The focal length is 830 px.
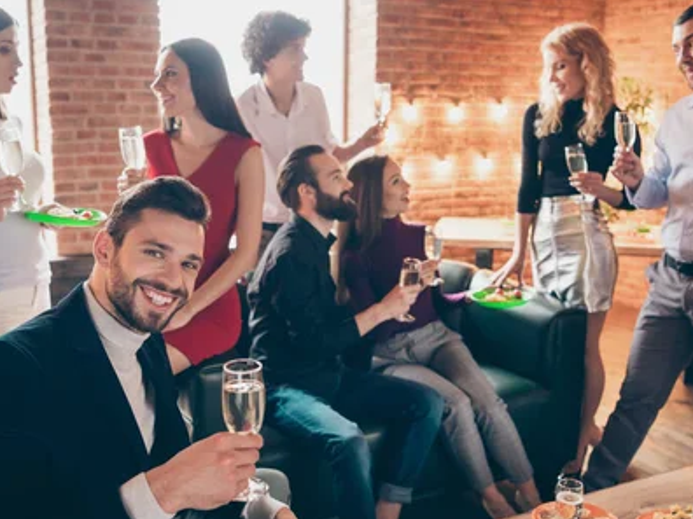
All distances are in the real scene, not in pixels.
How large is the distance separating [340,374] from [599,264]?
1201 mm

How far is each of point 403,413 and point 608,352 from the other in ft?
9.50

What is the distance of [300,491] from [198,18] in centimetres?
351

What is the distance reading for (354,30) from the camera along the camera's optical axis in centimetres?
601

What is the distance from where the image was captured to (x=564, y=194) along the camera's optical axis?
11.3ft

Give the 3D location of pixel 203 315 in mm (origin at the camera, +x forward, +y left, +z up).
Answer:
(2518, 433, -170)

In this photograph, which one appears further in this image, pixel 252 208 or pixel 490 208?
pixel 490 208

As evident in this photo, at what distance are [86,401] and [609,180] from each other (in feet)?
18.9

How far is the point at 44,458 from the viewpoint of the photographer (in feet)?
4.47

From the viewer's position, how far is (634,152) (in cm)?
313

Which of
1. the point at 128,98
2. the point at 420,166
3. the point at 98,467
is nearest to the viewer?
the point at 98,467

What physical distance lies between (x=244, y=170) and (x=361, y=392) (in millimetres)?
873

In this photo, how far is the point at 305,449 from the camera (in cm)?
267

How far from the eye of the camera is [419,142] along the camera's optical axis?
19.8 feet

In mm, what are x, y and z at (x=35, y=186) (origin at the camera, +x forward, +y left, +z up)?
(2485, 931, 220)

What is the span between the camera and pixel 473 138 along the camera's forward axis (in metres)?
6.31

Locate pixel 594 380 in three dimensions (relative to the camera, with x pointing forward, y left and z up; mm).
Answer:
(3448, -1017, -497)

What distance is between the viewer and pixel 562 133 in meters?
3.40

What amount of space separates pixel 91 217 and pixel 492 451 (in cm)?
164

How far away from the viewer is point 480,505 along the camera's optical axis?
3.19 metres

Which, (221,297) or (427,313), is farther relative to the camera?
(427,313)

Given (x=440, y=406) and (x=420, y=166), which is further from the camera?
(x=420, y=166)

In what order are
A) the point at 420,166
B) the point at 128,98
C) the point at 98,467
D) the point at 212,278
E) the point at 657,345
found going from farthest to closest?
1. the point at 420,166
2. the point at 128,98
3. the point at 657,345
4. the point at 212,278
5. the point at 98,467
